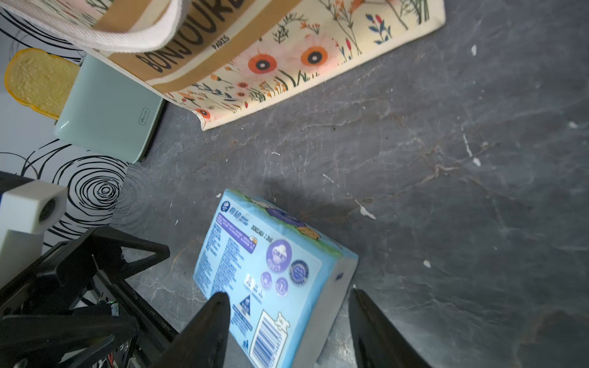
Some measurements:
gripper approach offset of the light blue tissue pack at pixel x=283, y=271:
4 cm.
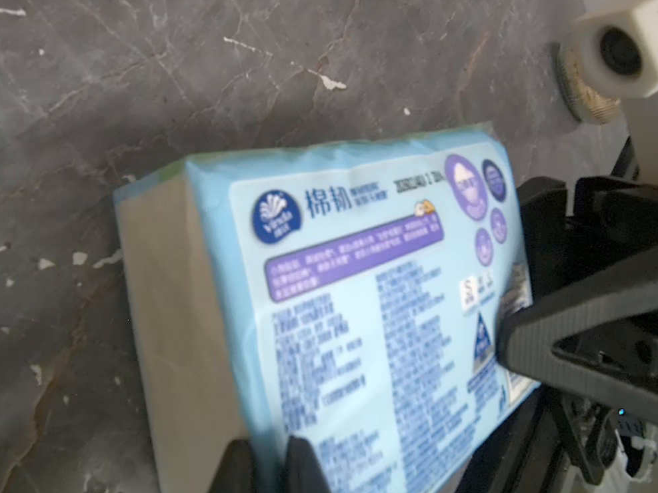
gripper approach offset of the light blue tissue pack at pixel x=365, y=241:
4 cm.
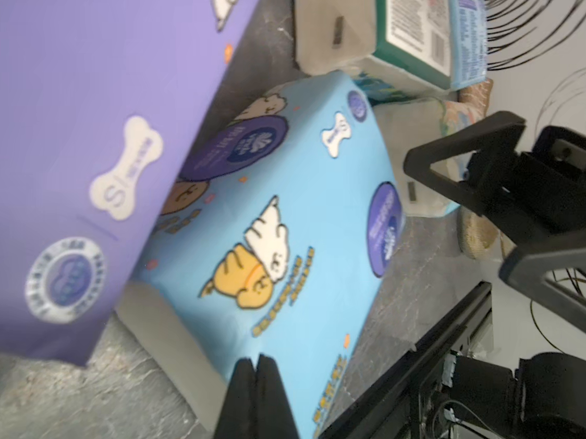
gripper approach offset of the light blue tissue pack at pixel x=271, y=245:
3 cm.
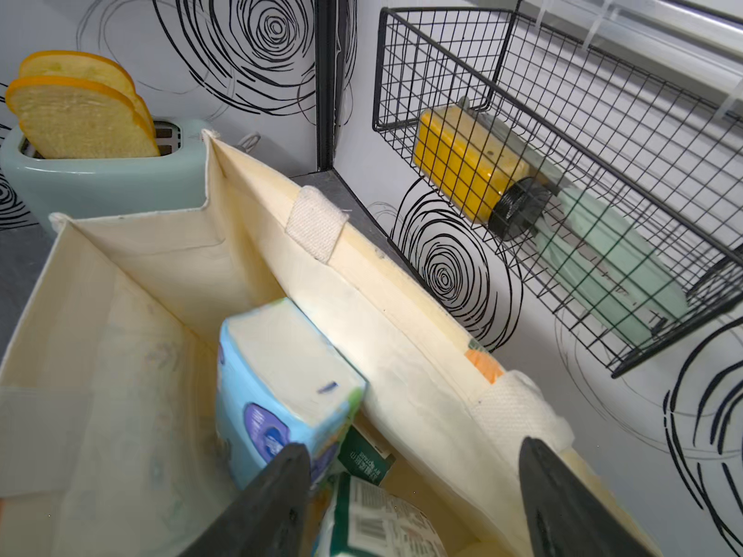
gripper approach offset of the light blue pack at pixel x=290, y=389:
6 cm.
